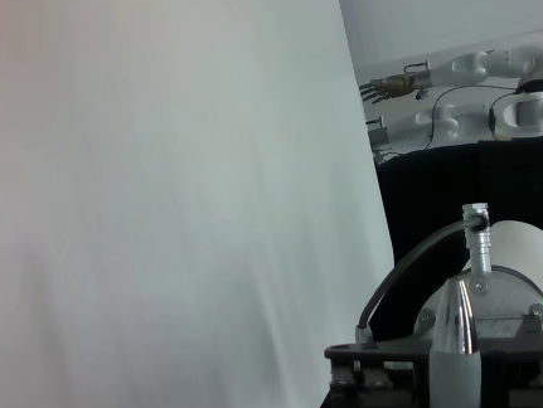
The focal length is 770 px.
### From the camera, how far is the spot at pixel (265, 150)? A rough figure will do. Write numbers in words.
Fifty-three centimetres.

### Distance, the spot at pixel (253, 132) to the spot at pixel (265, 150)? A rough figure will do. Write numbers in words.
Two centimetres.

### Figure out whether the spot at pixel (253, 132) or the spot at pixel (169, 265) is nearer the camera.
The spot at pixel (169, 265).

